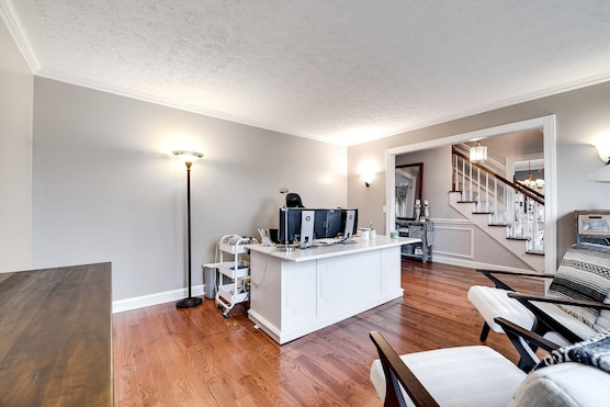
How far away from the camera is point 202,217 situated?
3.47 meters

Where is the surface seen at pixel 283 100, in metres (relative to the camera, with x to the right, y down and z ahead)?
(-0.24, -1.26, 3.15)

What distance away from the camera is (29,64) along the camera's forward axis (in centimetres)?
241

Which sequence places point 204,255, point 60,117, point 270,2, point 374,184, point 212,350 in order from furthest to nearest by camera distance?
1. point 374,184
2. point 204,255
3. point 60,117
4. point 212,350
5. point 270,2

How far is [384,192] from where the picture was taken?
14.8 feet

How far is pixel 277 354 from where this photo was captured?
207 centimetres

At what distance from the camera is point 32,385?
24.6 inches

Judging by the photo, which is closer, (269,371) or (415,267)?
(269,371)

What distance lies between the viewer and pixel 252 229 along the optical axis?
155 inches

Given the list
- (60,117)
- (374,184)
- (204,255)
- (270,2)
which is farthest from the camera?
(374,184)

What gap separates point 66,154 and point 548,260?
5278 millimetres

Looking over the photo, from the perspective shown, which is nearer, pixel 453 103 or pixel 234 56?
pixel 234 56

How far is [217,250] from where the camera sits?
356 centimetres

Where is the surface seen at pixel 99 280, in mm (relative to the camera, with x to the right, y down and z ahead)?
(-1141, 430, 1510)

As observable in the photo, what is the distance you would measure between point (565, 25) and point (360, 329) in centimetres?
295

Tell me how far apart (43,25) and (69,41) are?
0.17 metres

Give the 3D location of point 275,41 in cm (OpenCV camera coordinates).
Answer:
(-22, -129, 204)

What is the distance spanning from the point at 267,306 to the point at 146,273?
64.2 inches

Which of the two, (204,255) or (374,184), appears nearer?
(204,255)

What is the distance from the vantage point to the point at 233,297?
2772 mm

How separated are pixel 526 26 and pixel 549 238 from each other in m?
2.23

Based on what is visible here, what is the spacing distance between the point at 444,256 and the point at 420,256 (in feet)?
1.55

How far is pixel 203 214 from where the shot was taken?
3476 mm
